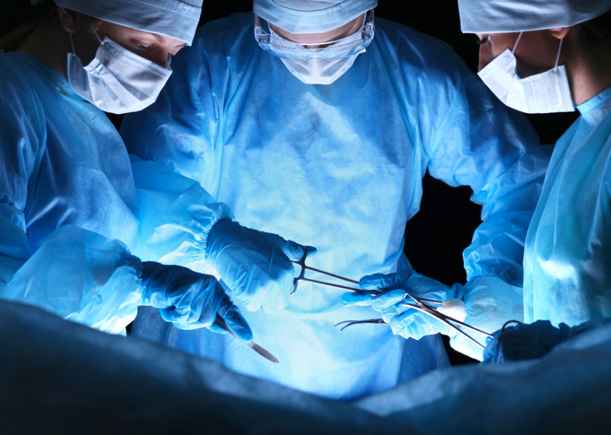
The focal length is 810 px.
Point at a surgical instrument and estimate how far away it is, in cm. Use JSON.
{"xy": [426, 310], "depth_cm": 95.1}
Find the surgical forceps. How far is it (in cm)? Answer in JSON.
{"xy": [417, 307], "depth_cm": 97.7}
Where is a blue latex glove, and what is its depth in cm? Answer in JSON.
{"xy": [396, 296], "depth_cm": 98.8}
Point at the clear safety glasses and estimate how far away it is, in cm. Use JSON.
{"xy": [318, 48], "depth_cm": 101.1}
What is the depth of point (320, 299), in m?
1.064
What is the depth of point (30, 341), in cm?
59.6
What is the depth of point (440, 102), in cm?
106.5
